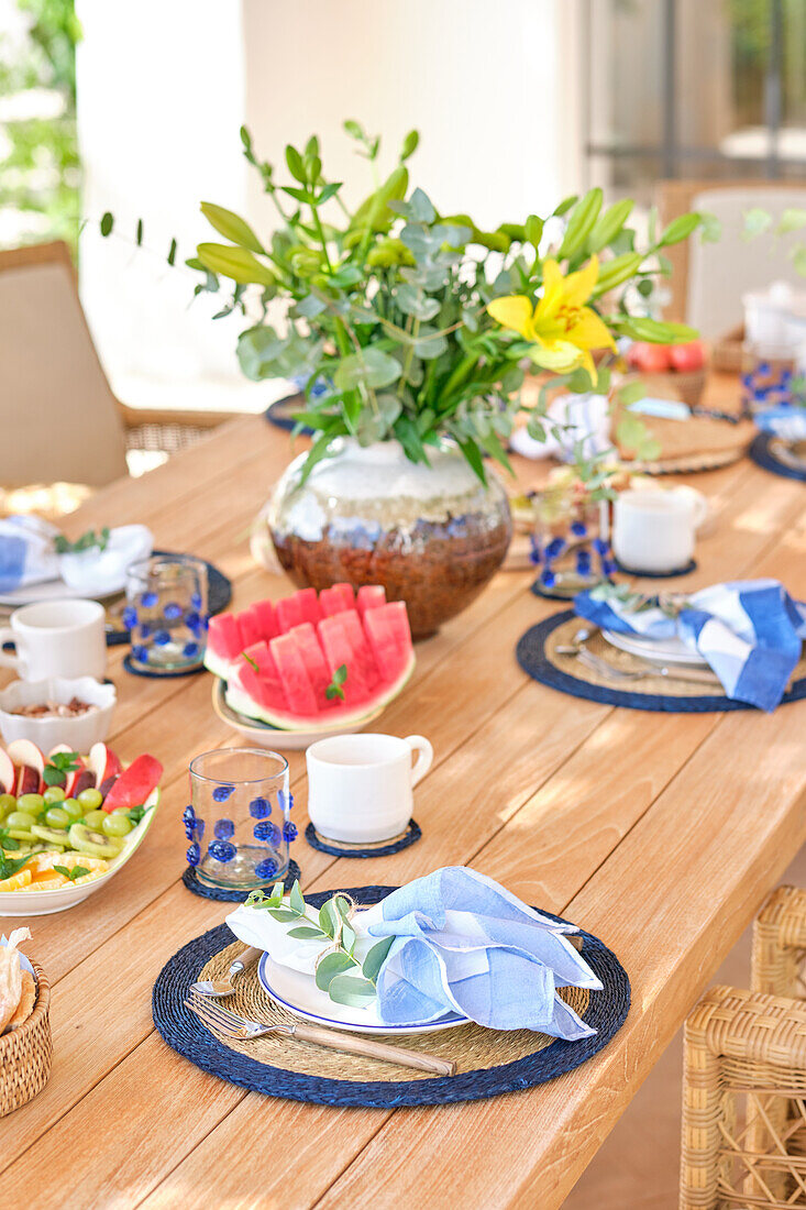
Input: In terms of depth, which comes first from the camera: the white plate near (328, 1009) or the plate of watermelon near (309, 664)?
Output: the white plate
Input: Depth order question: does the fork near (311, 1033) come after the flower arrangement going away from the camera?
Output: no
Input: How far is it from the blue round placemat near (381, 1092) over to the plate of watermelon near (309, 664)? Round it.
Output: 0.7 m
Input: Which would the camera see as farther away: the spot at pixel (780, 780) or the folded napkin near (452, 954)?
Output: the spot at pixel (780, 780)
Input: Does the gap between the lens and the blue round placemat near (381, 1092) exceed 3 m?
Output: no
Input: From where this photo was taken, how far away is the spot at pixel (291, 1004)? Round it.
Output: 1.8 m
